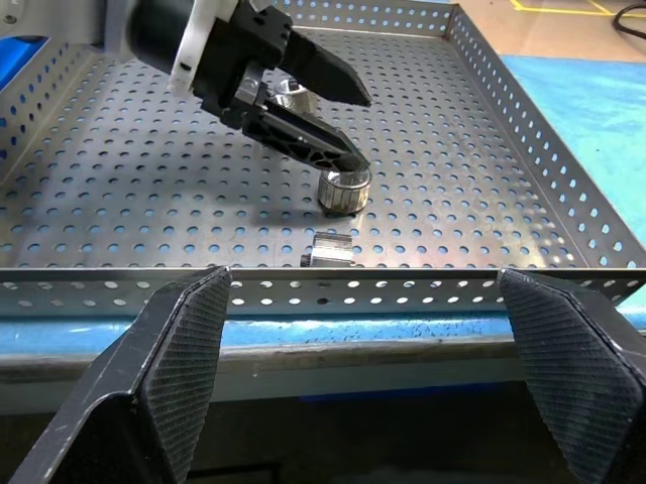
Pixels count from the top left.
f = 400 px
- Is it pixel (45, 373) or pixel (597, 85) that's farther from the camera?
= pixel (597, 85)
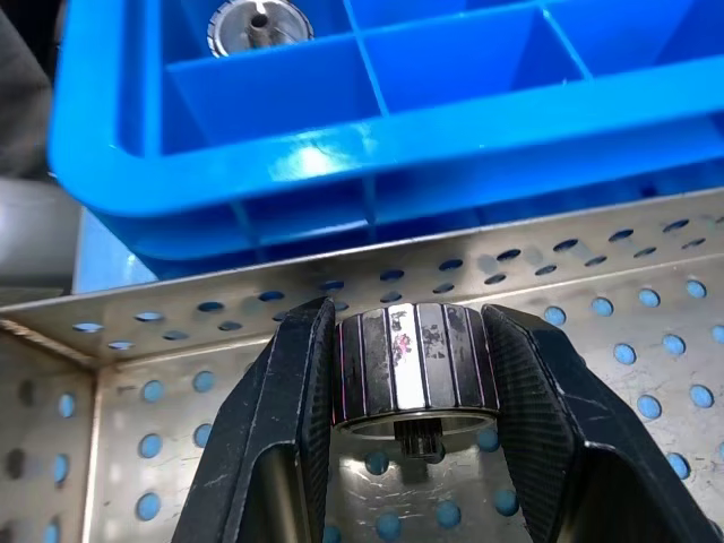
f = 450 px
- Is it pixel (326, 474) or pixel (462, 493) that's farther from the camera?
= pixel (462, 493)
